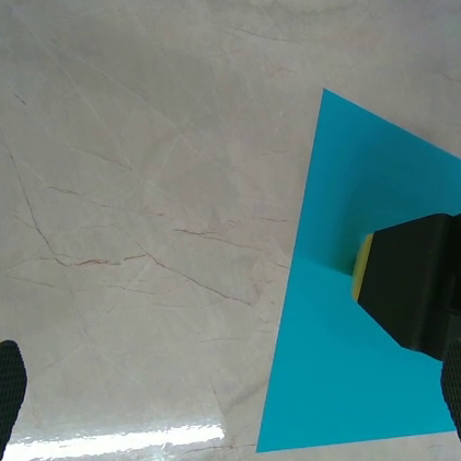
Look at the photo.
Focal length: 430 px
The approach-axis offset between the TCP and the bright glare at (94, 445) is 41 mm.
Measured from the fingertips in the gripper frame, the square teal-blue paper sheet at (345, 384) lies 66 mm right, 129 mm down and 104 mm forward.
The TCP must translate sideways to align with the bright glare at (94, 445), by 53 mm left.
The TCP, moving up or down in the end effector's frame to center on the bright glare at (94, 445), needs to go 88 mm down.
